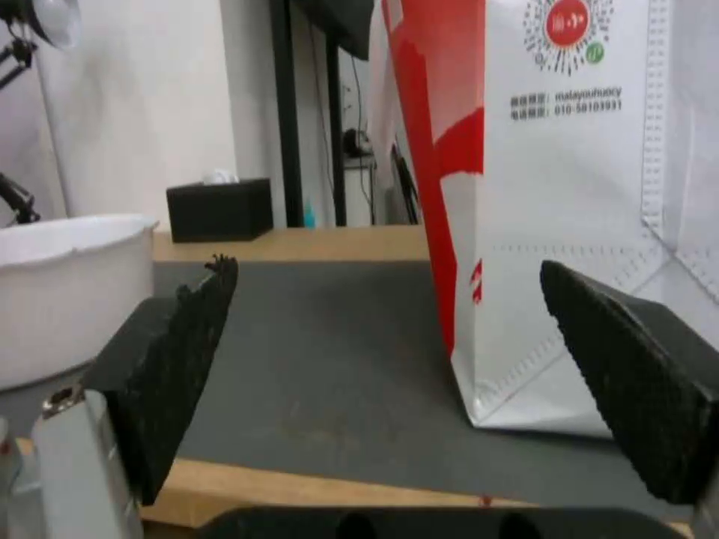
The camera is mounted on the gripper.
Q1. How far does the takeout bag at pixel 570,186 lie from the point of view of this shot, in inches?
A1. 8.6 in

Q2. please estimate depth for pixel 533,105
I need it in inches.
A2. 8.6 in

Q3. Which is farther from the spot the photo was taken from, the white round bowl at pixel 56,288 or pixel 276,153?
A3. pixel 276,153

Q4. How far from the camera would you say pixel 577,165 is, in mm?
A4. 216 mm

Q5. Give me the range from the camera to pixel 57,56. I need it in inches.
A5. 37.2 in

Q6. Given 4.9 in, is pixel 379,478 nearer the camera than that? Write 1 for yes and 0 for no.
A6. 0

